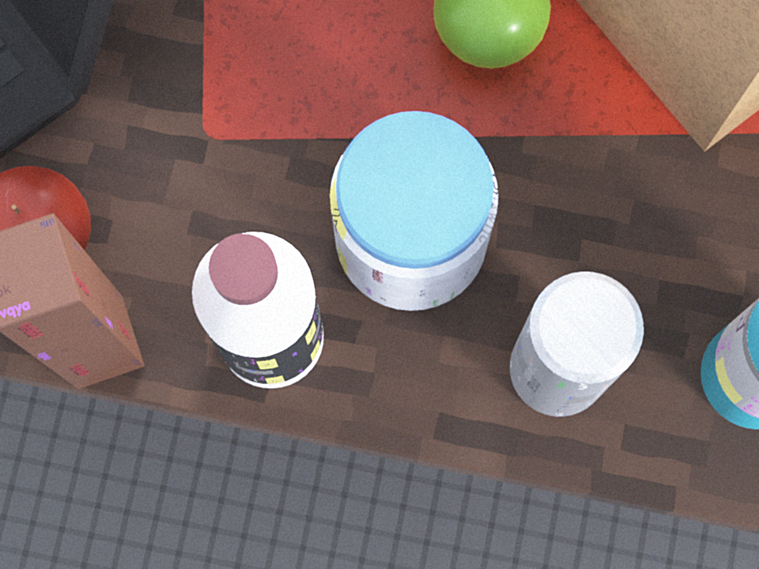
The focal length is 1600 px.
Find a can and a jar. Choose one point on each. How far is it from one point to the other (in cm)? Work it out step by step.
Can: at (575, 343), depth ≈ 74.2 cm
Jar: at (413, 209), depth ≈ 77.9 cm
Offset across the image ≈ 9.8 cm
Depth offset = 77.9 − 74.2 = 3.7 cm
Total distance = √(offset across the image² + depth offset²) = √(9.8² + 3.7²) = 10.5 cm
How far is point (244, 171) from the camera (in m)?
0.90
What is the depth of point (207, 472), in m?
1.48
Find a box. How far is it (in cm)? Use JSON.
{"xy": [62, 305], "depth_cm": 69.3}
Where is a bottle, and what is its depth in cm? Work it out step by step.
Position in the image: (259, 308)
Edge pixels: (209, 335), (312, 283)
Size in pixels = √((312 − 209)² + (335 − 283)²) = 115 px
Actual size ≈ 5.4 cm
Distance from the camera = focal length × actual size ÷ size in pixels = 1600 × 5.4 ÷ 115 = 75.1 cm
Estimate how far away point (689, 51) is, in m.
0.82
